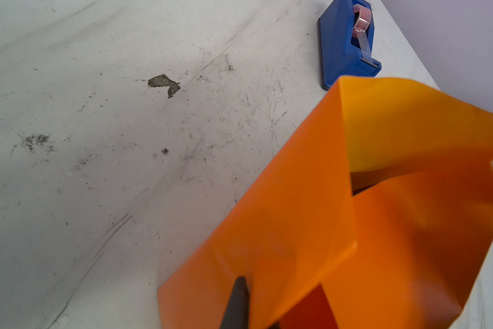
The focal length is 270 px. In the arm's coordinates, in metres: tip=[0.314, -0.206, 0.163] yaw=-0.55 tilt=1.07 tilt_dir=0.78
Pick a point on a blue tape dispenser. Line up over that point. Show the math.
Blue tape dispenser: pixel (345, 23)
Going straight down, the gripper lands at: (249, 296)
Offset right in the image ≈ 0.187 m
Offset up in the image ≈ 0.339 m
Image right, in the arm's axes = (cos(yaw), sin(yaw)) = (cos(-0.55), sin(-0.55)) = (0.853, -0.523)
Image up, in the arm's axes = (-sin(yaw), cos(yaw)) = (0.523, 0.853)
Move = offset right · image right + offset up · image up = 0.187 · (0.853, -0.523) + 0.339 · (0.523, 0.853) = (0.337, 0.191) m
New position = tip + move = (0.314, -0.206) + (0.337, 0.191) = (0.651, -0.015) m
Distance to move = √(0.337² + 0.191²) = 0.387 m
Lined up before moving (within 0.02 m)? 0.387 ≥ 0.02, so no
